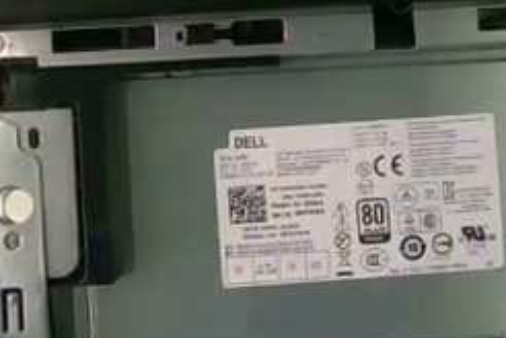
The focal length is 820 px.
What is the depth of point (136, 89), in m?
0.220
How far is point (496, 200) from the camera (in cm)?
22.2
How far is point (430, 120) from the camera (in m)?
0.222
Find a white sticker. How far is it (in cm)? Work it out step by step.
Location: (381, 196)
Endpoints: (219, 210), (498, 190)
Size in the image = sqrt((498 - 219)^2 + (210 - 190)^2) = 280 px
True size: about 7.6 cm
Distance from the camera = focal length * true size / size in the image = 820 * 7.6 / 280 = 22.3 cm
